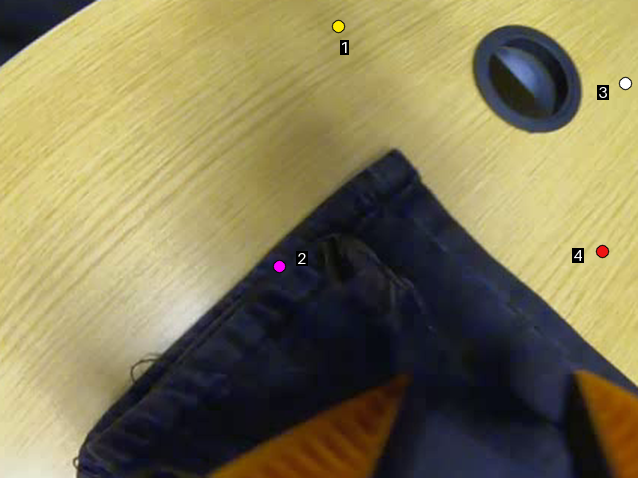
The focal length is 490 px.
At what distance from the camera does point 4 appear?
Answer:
20.4 centimeters
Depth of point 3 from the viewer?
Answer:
22.5 centimeters
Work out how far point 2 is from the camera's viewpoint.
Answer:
17.7 centimeters
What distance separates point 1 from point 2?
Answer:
12.2 centimeters
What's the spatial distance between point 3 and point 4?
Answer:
12.2 centimeters
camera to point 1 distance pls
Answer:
20.0 centimeters
